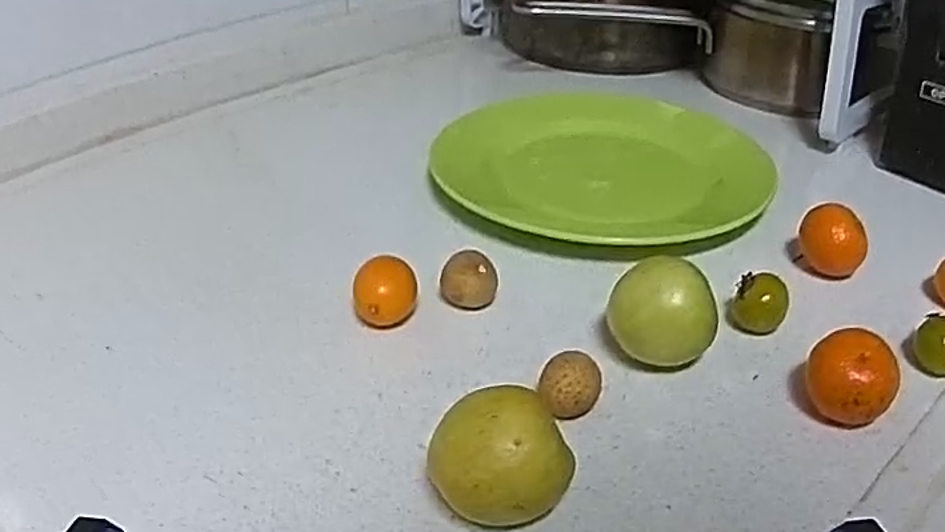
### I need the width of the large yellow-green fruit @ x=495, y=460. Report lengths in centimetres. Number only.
4.7

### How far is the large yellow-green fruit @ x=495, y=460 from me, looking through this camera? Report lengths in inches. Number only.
10.6

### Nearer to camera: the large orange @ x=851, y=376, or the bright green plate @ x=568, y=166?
large orange

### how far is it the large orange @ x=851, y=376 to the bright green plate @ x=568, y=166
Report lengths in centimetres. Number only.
26.7

